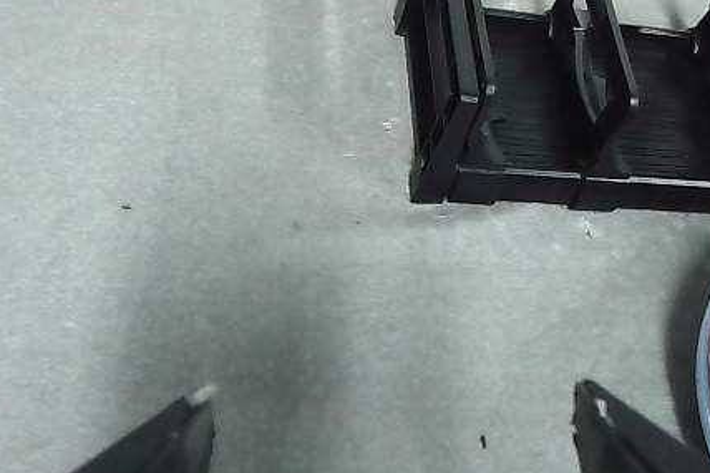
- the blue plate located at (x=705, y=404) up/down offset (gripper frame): down 10.9 cm
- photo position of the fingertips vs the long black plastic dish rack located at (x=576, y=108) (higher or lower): lower
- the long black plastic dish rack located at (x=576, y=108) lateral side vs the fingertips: right
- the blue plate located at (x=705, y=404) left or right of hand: right
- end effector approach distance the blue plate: 16.5 cm
